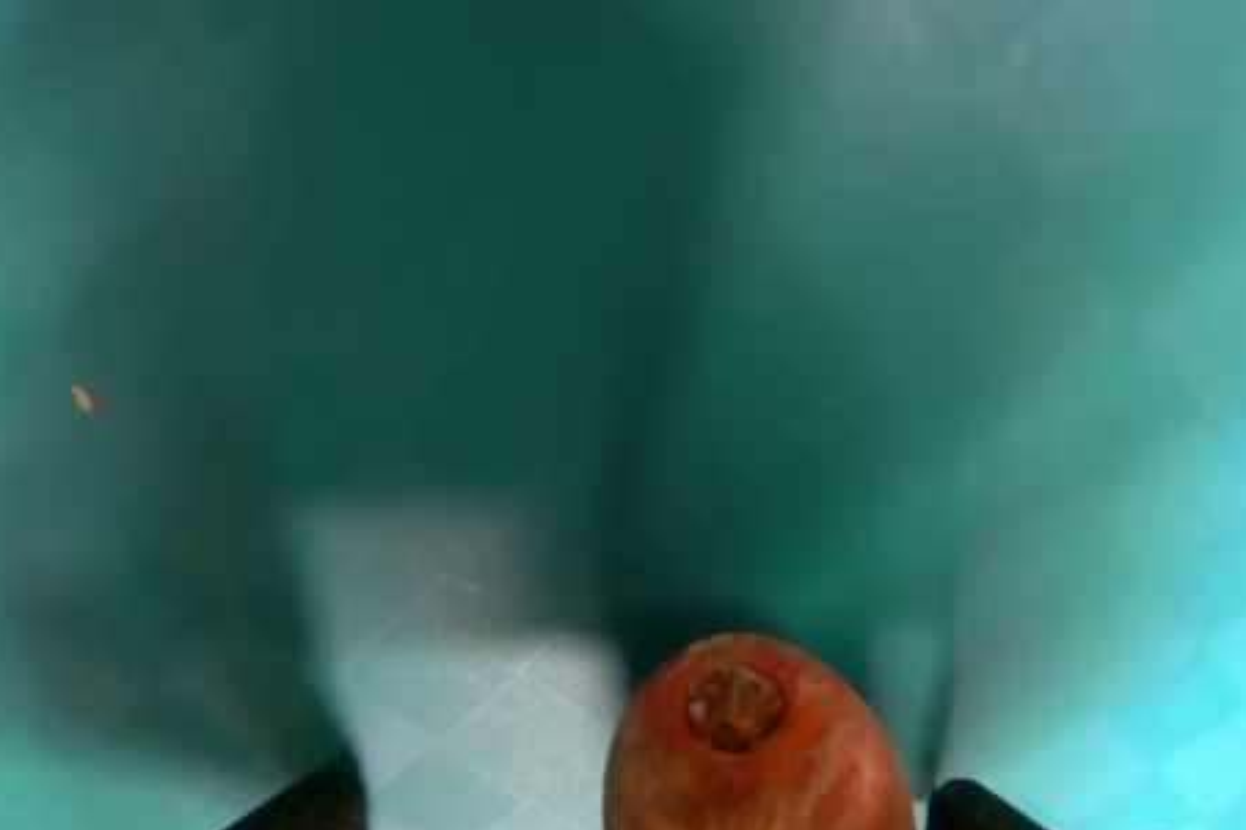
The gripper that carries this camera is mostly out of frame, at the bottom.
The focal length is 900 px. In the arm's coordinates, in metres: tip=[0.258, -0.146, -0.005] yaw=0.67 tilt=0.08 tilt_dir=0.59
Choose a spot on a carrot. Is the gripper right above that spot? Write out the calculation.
Carrot: at (759, 812)
Going straight down, the gripper lands at: (635, 789)
Gap right in the image ≈ 0.008 m
Gap up in the image ≈ 0.018 m, after correcting for the viewing angle (in raw pixels, the point is below the landing spot)
Image right, in the arm's axes = (cos(yaw), sin(yaw)) = (cos(0.67), sin(0.67)) = (0.784, 0.621)
Image up, in the arm's axes = (-sin(yaw), cos(yaw)) = (-0.621, 0.784)
Move = gap right · image right + gap up · image up = 0.008 · (0.784, 0.621) + 0.018 · (-0.621, 0.784) = (-0.005, 0.019) m
Goal = tip + move = (0.258, -0.146) + (-0.005, 0.019) = (0.253, -0.127) m
Distance to move = √((-0.005)² + 0.019²) = 0.01965 m
Lined up (within 0.02 m)? 0.01965 < 0.02, so yes
